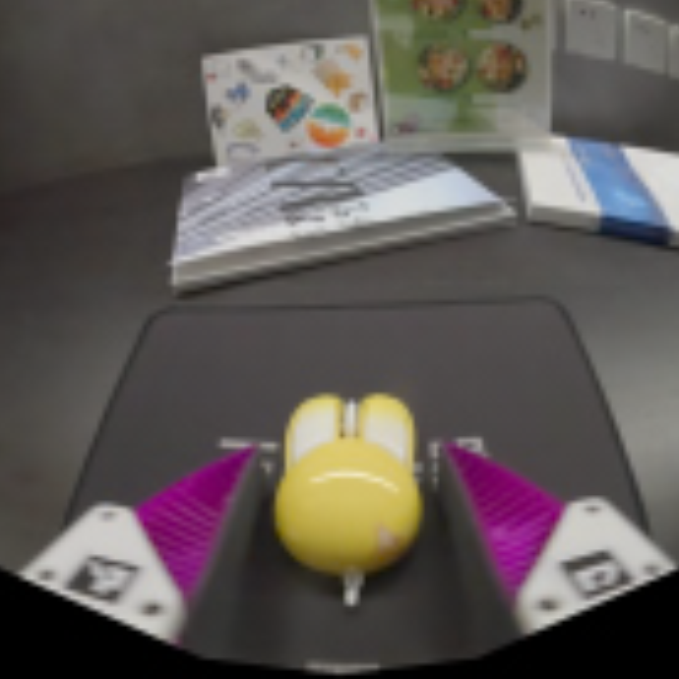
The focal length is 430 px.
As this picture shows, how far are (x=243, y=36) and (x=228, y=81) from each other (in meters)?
0.071

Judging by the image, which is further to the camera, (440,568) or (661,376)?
(661,376)

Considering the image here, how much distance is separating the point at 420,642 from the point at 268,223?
0.336 metres

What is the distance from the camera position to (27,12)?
0.367 metres

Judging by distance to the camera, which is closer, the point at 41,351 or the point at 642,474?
the point at 642,474

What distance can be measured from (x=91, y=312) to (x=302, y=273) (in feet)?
0.587

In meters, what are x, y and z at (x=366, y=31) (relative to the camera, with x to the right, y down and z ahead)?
(0.034, -0.382, 0.439)

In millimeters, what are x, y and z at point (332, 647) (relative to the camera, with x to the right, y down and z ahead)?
(-3, 129, 143)

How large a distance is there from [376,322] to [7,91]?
2.357 feet

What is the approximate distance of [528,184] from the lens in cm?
38.1

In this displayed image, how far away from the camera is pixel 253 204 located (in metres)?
0.400

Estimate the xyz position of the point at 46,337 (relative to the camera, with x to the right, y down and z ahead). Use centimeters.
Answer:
(-23.6, 0.6, 29.0)

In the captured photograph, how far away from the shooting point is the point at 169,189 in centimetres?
47.4

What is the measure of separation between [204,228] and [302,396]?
8.26 inches

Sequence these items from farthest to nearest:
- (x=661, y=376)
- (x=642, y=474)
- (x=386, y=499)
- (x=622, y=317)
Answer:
1. (x=622, y=317)
2. (x=661, y=376)
3. (x=642, y=474)
4. (x=386, y=499)

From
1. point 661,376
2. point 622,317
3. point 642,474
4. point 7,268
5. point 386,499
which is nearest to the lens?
point 386,499

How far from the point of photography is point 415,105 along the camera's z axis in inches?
17.37

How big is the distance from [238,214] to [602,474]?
14.25 inches

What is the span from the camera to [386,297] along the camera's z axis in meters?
0.304

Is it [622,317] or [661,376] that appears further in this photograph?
[622,317]

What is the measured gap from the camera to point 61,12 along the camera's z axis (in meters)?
0.382

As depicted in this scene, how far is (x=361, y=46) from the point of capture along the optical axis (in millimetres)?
445

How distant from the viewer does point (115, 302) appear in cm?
31.7
